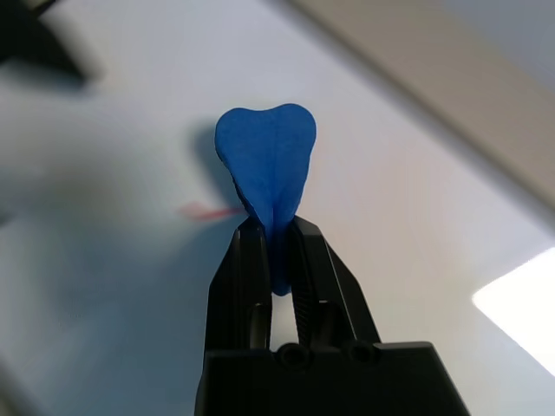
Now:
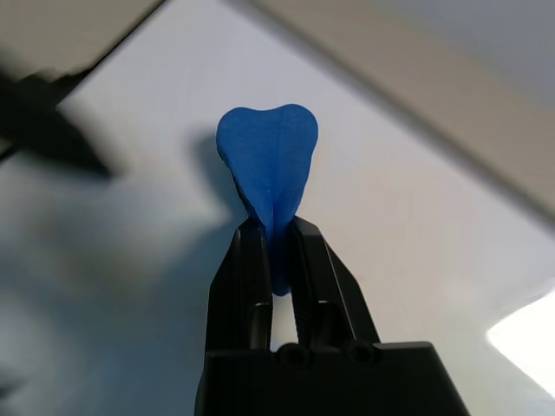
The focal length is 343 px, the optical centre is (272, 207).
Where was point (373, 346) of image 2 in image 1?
on the gripper
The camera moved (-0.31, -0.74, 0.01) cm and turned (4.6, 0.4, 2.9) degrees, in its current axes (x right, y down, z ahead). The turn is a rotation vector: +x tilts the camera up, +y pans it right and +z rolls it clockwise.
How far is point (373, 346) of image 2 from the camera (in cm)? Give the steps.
Match in image 1: it moves with the camera, so can't triangulate
Estimated depth ≈ 7.0 cm
